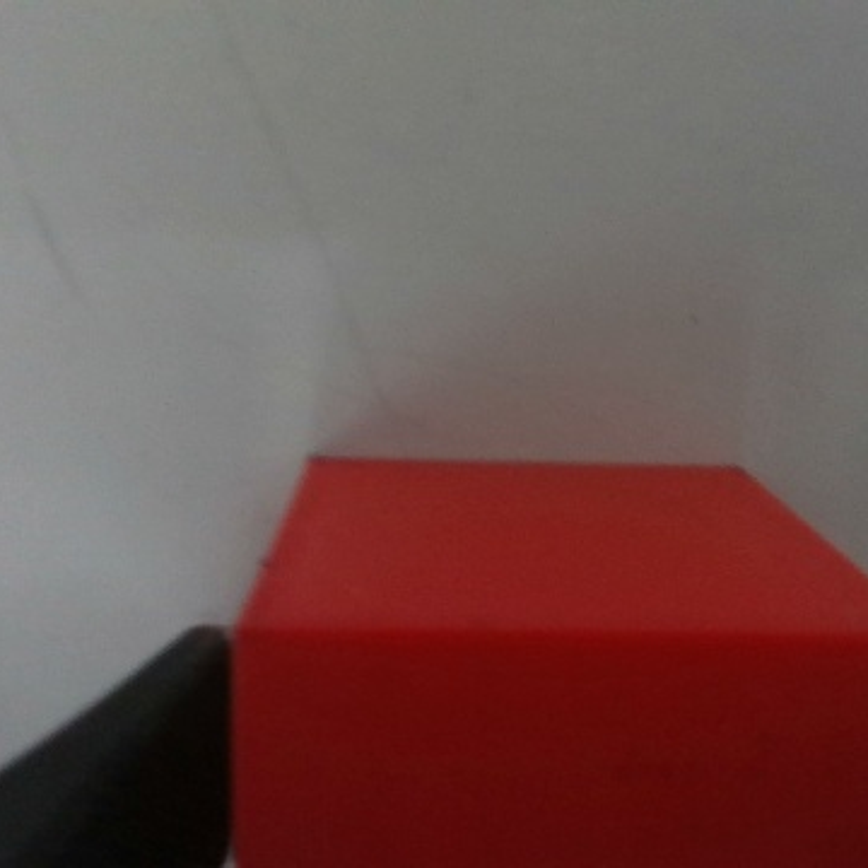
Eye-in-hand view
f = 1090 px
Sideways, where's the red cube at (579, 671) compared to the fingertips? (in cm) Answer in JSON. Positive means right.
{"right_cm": 0.1}
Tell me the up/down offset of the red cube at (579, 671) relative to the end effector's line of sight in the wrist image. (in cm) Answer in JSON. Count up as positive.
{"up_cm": 2.2}
